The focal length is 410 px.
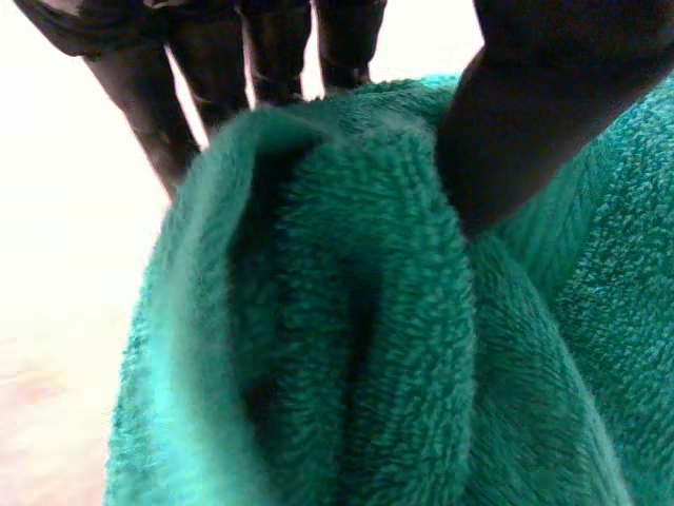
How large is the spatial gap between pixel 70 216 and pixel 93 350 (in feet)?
0.610

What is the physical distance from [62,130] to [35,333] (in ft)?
0.945

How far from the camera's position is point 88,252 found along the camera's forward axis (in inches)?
21.98

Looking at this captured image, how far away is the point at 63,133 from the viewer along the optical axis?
1.926 feet

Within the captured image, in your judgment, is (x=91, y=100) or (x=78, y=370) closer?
(x=78, y=370)

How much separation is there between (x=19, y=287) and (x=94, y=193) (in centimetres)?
15.4

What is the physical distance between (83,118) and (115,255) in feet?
0.704

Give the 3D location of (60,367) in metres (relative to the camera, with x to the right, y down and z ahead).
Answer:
(-0.348, 0.139, 0.514)

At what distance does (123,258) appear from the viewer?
57.1 cm

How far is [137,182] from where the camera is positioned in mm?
604

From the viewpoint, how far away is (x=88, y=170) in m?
0.586

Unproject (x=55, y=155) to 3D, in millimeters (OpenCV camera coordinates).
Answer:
(-397, -142, 575)

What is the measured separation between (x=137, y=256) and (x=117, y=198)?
9.1 centimetres

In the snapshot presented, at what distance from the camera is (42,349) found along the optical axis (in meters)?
0.512

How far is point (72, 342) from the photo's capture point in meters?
0.525

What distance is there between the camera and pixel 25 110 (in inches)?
22.74

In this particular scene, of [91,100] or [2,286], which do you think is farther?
[91,100]

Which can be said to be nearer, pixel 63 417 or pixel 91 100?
pixel 63 417

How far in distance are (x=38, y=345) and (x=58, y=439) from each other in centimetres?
11.7

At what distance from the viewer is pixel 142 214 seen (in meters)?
0.595

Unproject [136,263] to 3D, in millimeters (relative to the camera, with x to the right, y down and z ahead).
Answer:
(-282, 9, 575)
